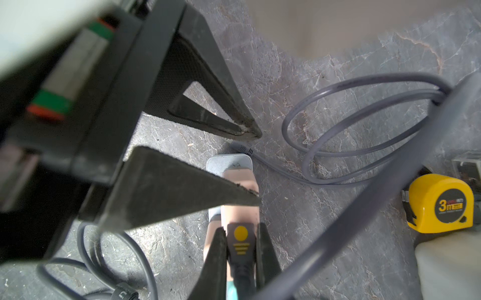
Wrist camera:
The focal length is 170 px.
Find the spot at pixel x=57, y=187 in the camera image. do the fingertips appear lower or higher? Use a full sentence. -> The fingertips are lower in the camera image.
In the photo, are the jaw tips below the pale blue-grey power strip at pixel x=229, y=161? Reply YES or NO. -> YES.
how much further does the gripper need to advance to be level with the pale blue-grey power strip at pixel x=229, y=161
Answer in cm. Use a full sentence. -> Along where the gripper points, the separation between its tips and the pale blue-grey power strip at pixel x=229, y=161 is 7.2 centimetres.
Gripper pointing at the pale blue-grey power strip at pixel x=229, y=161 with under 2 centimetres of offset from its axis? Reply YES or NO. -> YES
